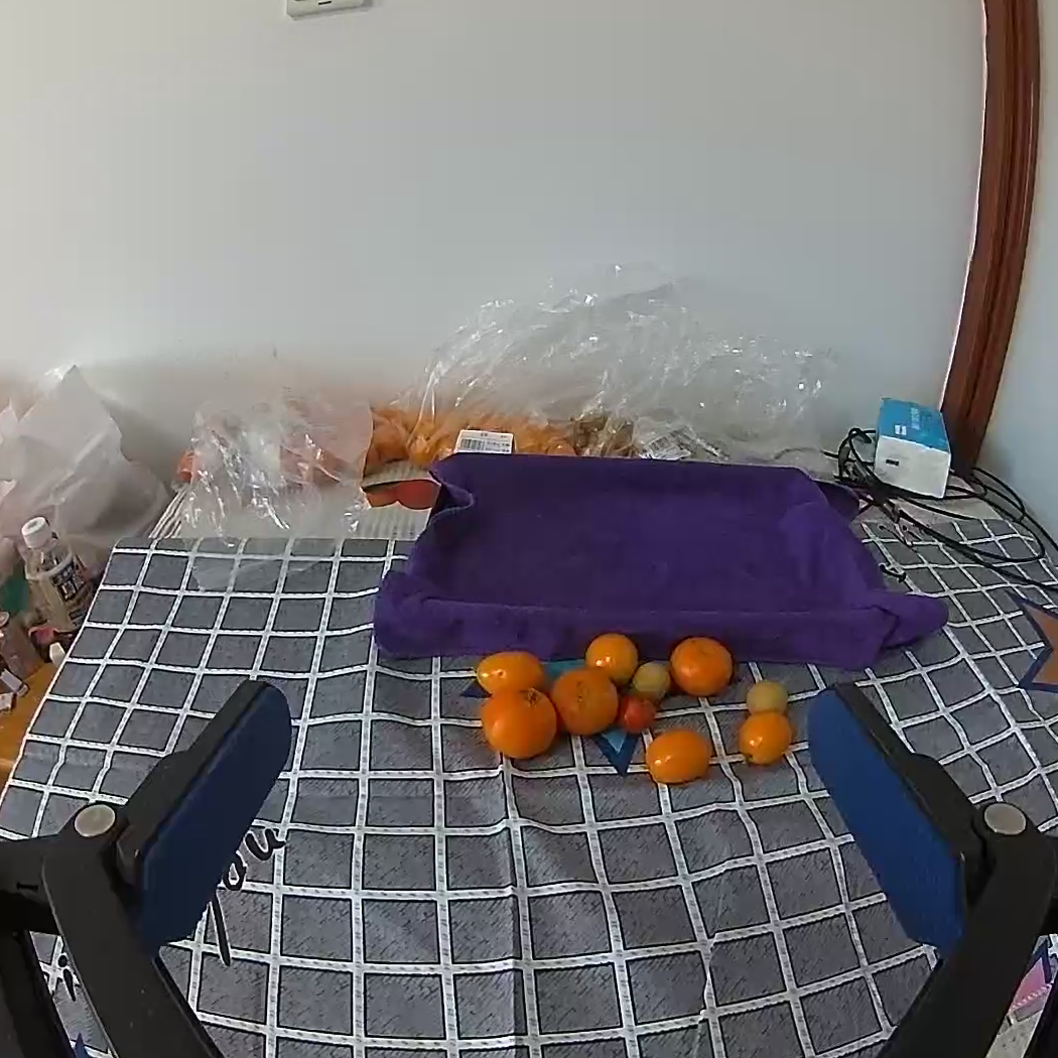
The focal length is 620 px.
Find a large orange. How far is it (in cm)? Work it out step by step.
Position in the image: (586, 693)
Endpoints: (557, 712), (616, 688)
Size in pixels = √((616 - 557)² + (712 - 688)²) = 64 px
True size ≈ 3.7 cm
Distance = focal length · true size / size in pixels = 620 · 3.7 / 64 = 35.8 cm
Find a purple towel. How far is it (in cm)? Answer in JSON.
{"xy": [536, 553], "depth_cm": 49.2}
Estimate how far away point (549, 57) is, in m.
0.505
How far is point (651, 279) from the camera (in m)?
0.636
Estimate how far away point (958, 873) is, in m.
0.055
